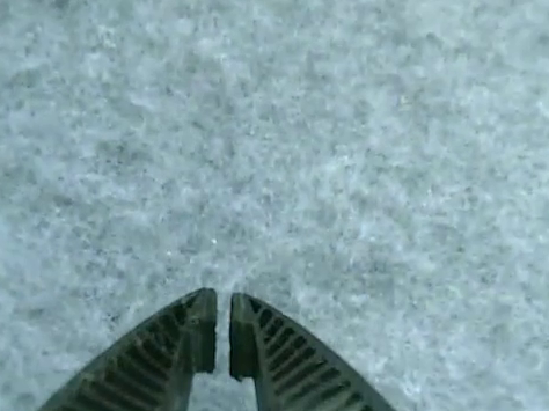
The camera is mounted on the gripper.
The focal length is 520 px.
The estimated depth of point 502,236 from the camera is 144mm.
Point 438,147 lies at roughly 148mm from the camera.
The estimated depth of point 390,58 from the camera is 152mm.
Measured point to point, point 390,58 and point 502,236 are 59mm apart.
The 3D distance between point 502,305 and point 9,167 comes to 139mm.
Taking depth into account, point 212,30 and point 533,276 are 112mm apart.
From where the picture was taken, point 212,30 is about 152mm away.
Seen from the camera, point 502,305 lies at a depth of 142mm.
